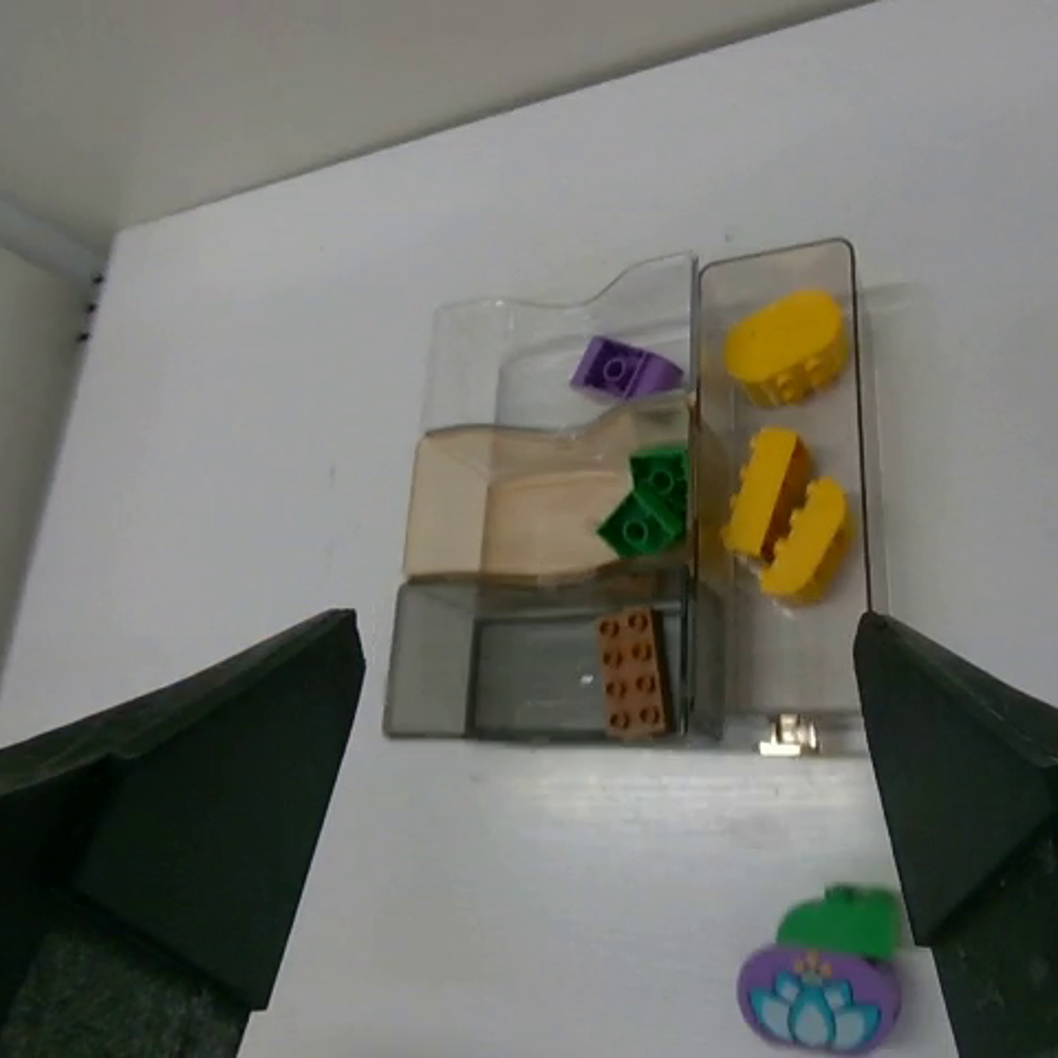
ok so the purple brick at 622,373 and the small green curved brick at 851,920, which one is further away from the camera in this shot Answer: purple brick
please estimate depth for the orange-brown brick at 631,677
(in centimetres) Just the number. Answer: 43.7
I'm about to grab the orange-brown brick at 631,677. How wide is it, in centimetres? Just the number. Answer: 3.0
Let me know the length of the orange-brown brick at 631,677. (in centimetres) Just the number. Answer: 6.4
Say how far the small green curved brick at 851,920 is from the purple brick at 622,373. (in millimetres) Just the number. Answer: 290
